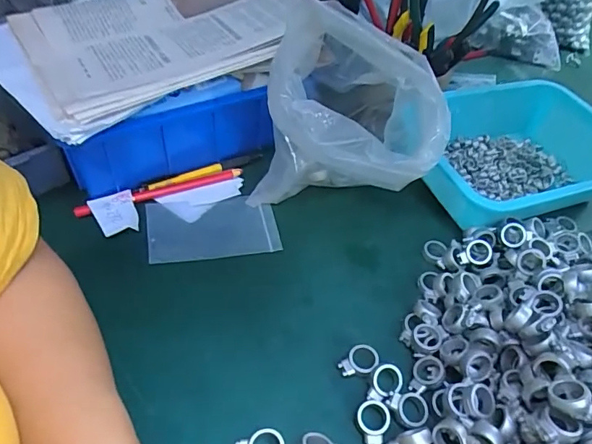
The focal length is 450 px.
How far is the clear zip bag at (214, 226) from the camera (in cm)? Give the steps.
Edge pixels: (146, 234), (276, 224)
Real size ≈ 13.5 cm
Size in the image = √((276 − 146)² + (234 − 224)²) = 130 px
Depth = focal length × real size ÷ size in the image = 450 × 13.5 ÷ 130 = 46.7 cm
